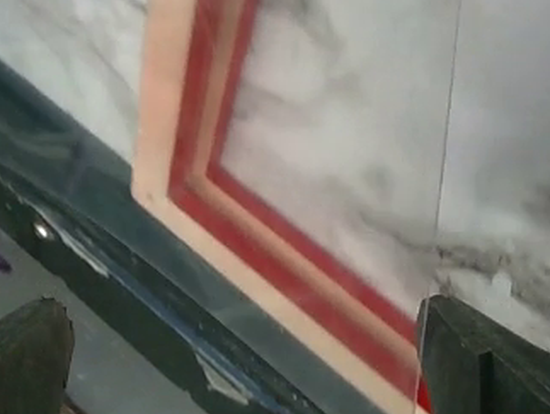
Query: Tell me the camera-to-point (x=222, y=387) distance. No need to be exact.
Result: Somewhere near 33 centimeters.
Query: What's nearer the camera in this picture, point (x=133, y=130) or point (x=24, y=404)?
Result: Point (x=24, y=404) is closer.
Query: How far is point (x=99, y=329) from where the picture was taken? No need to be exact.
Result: About 40 centimeters from the camera.
